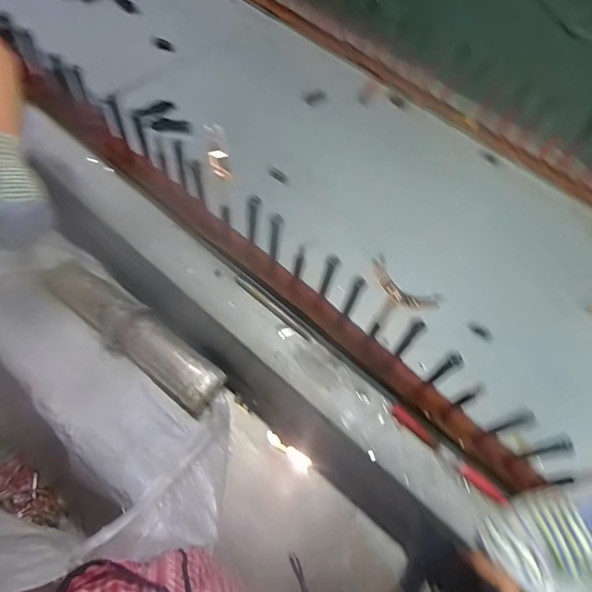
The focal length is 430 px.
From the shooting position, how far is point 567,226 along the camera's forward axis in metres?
1.005

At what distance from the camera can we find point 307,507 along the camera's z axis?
764mm

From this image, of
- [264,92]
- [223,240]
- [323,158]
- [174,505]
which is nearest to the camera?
[174,505]

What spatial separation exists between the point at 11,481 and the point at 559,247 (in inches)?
64.44

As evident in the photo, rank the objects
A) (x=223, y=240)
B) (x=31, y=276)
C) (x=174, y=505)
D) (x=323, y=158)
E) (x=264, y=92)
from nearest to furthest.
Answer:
1. (x=174, y=505)
2. (x=223, y=240)
3. (x=31, y=276)
4. (x=264, y=92)
5. (x=323, y=158)

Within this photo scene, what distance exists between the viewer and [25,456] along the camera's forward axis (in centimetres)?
129.5

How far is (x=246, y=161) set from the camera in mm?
1063

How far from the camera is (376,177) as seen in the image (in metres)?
1.132

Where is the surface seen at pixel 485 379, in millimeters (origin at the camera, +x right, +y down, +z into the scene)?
(492, 216, 1106)

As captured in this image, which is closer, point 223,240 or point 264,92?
point 223,240

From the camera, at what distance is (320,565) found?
723 millimetres

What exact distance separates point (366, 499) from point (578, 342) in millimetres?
641

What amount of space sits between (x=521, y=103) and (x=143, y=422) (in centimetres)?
106.0

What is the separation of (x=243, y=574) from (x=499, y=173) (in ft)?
3.360

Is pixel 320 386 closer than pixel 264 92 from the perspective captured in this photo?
Yes

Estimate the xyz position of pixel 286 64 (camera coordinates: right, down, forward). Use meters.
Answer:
(-0.021, -0.539, 0.994)

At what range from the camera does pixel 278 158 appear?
3.556 ft

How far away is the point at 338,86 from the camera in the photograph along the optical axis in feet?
3.323

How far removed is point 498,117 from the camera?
1.006m

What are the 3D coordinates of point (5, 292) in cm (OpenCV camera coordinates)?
(-62.1, -0.7, 91.5)

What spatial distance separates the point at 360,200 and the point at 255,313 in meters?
0.579

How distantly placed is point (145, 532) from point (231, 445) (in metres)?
0.231

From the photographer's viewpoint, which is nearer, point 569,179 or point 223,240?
point 223,240
